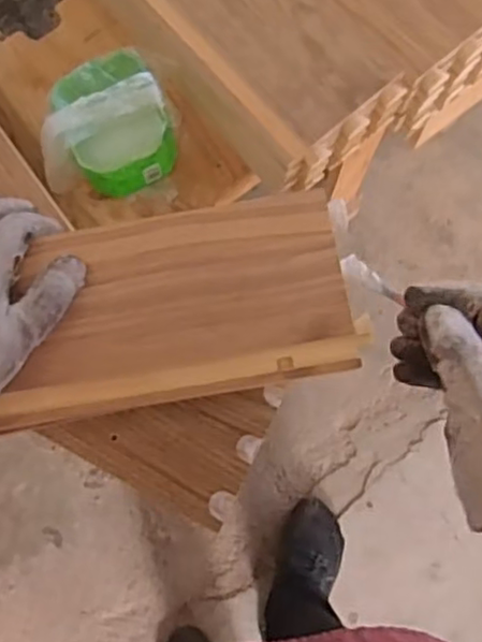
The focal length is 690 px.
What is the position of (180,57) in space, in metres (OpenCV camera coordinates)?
(-0.050, -0.217, 0.551)

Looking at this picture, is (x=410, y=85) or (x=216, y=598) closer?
(x=410, y=85)

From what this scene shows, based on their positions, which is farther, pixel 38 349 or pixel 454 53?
pixel 454 53

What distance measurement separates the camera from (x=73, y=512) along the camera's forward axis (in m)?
1.330

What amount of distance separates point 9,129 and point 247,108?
9.47 inches

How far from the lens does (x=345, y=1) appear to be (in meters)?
0.534

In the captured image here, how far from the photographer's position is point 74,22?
630mm

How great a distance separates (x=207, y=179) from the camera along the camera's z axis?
0.602m

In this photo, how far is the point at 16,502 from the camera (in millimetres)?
1337

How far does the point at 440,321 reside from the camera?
35.9cm

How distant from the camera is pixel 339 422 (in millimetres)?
1353

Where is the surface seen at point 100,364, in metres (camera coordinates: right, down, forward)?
(-0.087, 0.026, 0.424)

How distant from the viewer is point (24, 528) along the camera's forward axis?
1.326 m

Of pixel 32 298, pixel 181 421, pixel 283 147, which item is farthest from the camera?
pixel 283 147

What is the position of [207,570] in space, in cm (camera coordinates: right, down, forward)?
(-6.4, 45.0, 130.5)

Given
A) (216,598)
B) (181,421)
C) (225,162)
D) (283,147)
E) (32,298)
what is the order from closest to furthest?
(32,298) < (181,421) < (283,147) < (225,162) < (216,598)

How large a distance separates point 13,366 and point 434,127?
3.841ft

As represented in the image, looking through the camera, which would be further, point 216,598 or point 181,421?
point 216,598

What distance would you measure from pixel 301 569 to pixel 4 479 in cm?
58.5

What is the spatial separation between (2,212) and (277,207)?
6.90 inches

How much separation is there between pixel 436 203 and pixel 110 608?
1.006 meters

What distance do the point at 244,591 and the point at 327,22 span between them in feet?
3.461

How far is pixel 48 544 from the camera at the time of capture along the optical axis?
1320mm
